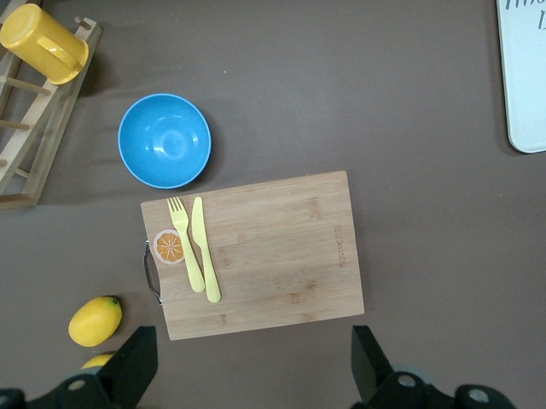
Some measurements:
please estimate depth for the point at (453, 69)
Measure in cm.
approximately 50.0 cm

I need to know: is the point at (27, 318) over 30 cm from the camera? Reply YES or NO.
YES

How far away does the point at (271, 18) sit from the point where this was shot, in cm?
approximately 49.6 cm

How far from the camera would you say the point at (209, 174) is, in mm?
approximately 527 mm

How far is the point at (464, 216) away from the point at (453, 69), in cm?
approximately 23.0 cm

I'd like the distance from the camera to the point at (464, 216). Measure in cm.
approximately 52.7 cm

